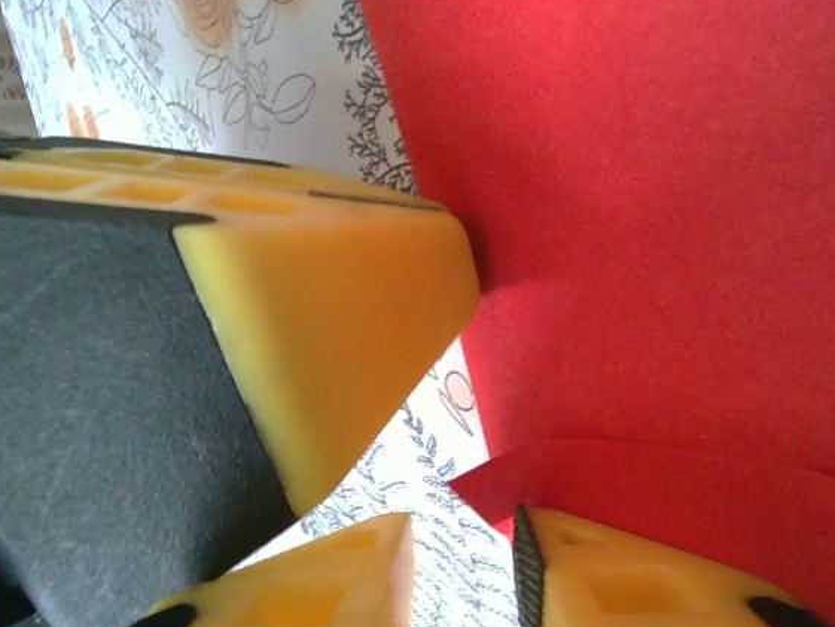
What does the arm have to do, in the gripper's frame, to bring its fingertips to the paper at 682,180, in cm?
right: 2.2, then up: 5.9, then back: 0.9
